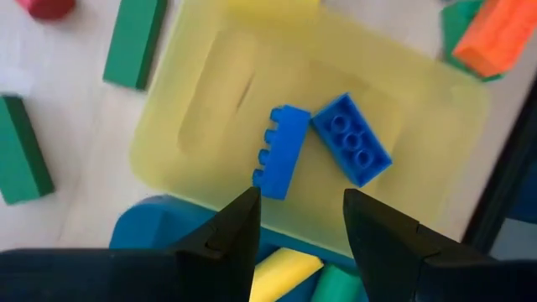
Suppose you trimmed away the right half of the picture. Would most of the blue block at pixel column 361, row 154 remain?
No.

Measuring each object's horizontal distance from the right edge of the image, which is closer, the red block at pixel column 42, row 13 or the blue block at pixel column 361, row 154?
The blue block.

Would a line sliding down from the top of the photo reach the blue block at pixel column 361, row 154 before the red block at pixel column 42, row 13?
No.

